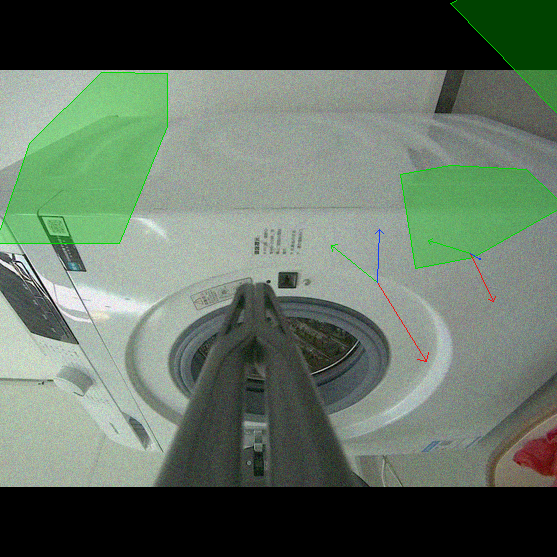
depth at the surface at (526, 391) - 513 mm
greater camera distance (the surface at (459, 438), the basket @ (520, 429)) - the surface at (459, 438)
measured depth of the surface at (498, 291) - 347 mm
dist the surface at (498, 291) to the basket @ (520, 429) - 229 mm
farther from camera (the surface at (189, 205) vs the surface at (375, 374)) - the surface at (375, 374)
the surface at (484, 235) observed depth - 295 mm
